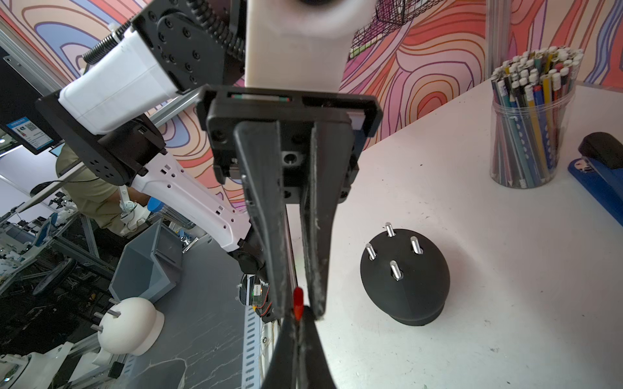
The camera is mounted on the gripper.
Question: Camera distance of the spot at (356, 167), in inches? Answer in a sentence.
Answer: From the viewpoint of this photo, the spot at (356, 167) is 5.8 in away.

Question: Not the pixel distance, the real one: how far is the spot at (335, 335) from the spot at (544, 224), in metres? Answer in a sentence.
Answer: A straight line from the spot at (335, 335) to the spot at (544, 224) would be 0.365 m long.

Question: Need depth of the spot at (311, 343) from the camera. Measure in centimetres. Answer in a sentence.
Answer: Seen from the camera, the spot at (311, 343) lies at a depth of 7.1 cm.

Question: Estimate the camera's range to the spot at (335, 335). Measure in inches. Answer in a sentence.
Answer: The camera sees the spot at (335, 335) at a depth of 14.5 in.

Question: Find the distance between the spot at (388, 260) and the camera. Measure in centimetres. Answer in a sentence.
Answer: From the lens, the spot at (388, 260) is about 29.0 cm away.

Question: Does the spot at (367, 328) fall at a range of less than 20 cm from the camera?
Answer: No.

